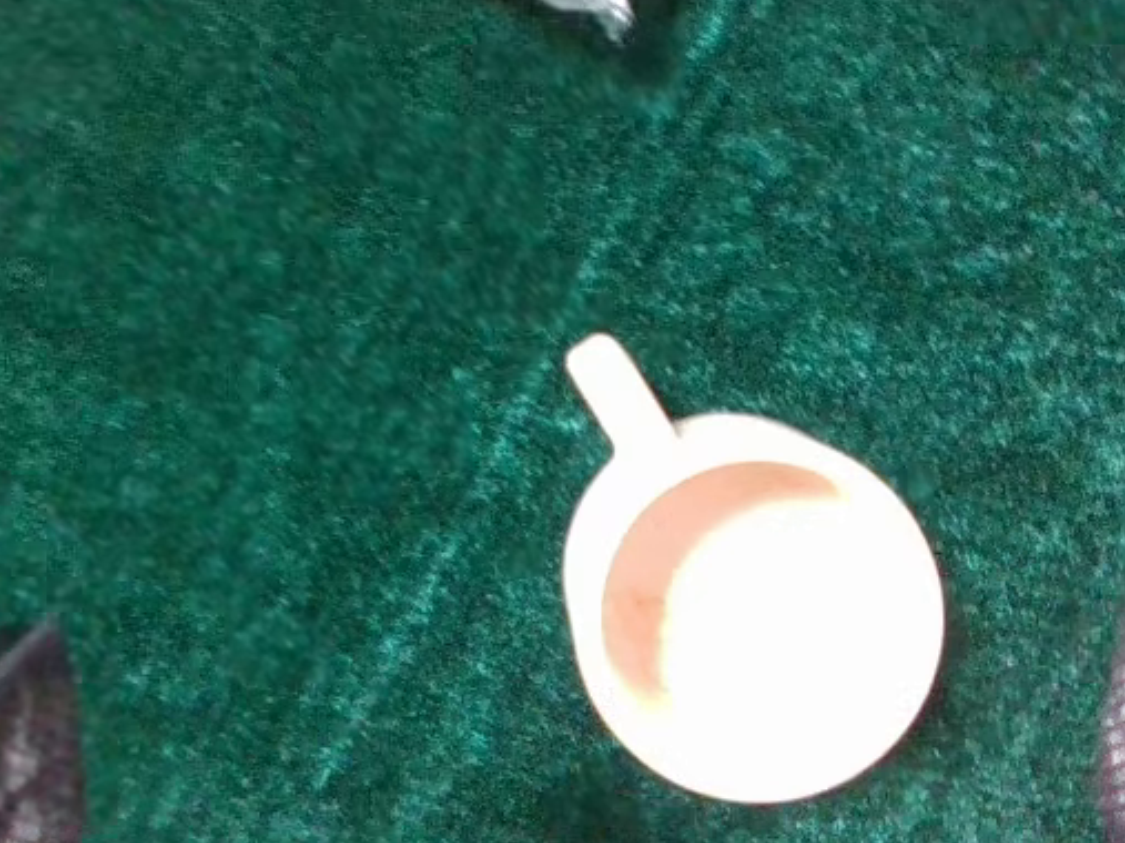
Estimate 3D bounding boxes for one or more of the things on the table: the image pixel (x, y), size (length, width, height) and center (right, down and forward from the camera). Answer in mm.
1. white mug: [755, 615]; [65, 54, 40]; [28, 22, 221] mm

